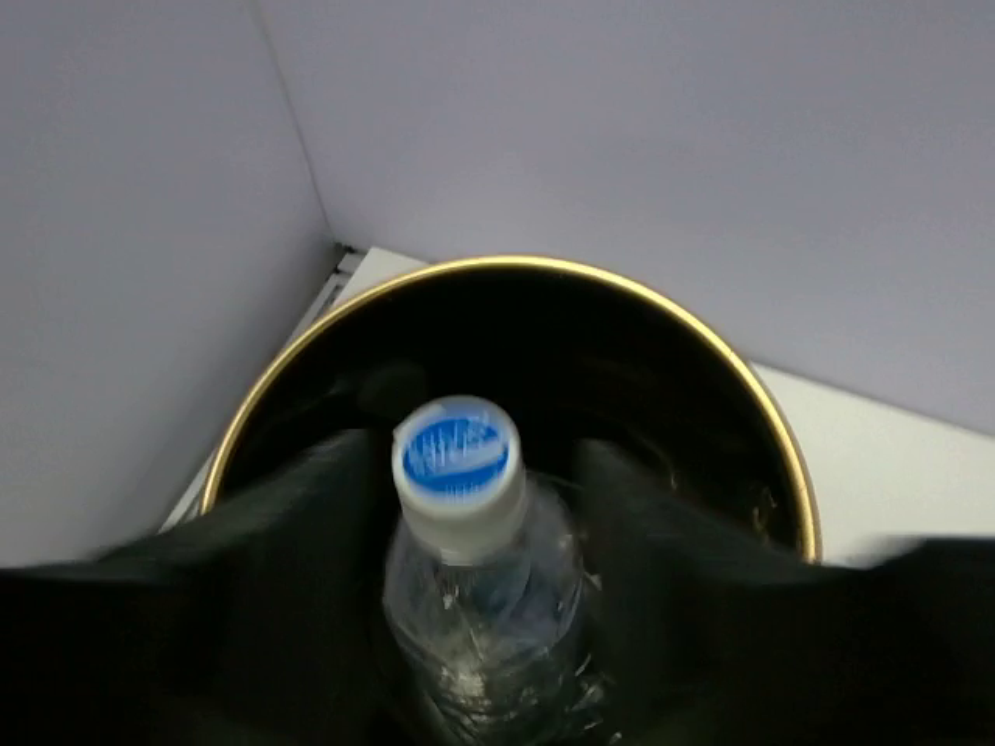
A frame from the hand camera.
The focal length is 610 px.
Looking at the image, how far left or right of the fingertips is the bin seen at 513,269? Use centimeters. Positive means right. +1.2
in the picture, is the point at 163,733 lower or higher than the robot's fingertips lower
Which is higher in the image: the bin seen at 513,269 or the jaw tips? the bin seen at 513,269
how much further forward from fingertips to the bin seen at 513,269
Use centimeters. 12.5
